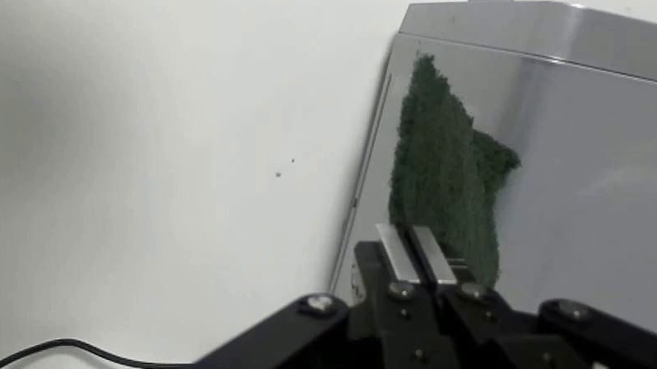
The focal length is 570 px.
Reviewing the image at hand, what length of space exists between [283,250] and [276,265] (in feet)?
0.06

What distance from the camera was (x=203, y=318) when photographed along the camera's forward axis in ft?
1.79

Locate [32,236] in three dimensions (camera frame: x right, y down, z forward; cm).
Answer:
(-27.0, 4.8, 49.4)

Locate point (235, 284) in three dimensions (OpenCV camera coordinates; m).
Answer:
(-0.091, 0.097, 0.540)

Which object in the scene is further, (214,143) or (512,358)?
(214,143)

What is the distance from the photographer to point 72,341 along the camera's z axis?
525 millimetres

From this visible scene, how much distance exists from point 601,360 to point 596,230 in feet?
0.59

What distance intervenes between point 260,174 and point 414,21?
7.26 inches

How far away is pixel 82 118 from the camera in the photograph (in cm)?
47.4

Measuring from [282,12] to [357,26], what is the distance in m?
0.06

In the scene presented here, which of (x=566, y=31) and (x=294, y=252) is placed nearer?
(x=566, y=31)

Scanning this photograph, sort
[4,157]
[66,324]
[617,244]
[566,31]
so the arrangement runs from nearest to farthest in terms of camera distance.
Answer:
[566,31] → [617,244] → [4,157] → [66,324]

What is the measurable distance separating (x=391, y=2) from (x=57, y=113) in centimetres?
29.7

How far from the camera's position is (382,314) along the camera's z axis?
11.7 centimetres

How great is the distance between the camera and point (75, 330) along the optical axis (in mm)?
527

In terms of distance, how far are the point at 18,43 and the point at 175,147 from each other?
0.15 meters

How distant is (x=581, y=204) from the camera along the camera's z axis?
0.28 metres

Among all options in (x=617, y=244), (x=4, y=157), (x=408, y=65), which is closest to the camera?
(x=617, y=244)

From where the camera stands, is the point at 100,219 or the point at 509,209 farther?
the point at 100,219

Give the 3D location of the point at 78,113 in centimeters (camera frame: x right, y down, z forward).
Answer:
(-21.5, -6.1, 47.2)

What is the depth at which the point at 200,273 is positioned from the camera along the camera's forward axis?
53.1cm

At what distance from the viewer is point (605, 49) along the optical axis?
0.26m

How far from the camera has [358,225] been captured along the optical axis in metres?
0.48
